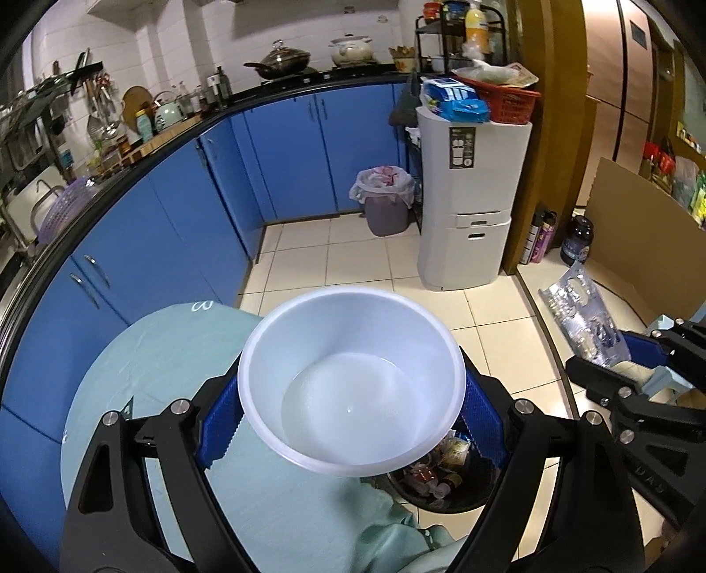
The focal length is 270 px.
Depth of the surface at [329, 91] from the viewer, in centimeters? 104
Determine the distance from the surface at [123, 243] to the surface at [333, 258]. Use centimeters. 95
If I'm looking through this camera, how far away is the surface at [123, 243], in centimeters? 52
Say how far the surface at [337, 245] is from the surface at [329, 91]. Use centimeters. 79
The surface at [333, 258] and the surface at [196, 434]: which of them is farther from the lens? surface at [333, 258]
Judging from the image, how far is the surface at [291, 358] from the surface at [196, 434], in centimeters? 6
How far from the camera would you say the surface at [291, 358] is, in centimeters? 12
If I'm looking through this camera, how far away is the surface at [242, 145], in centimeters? 121
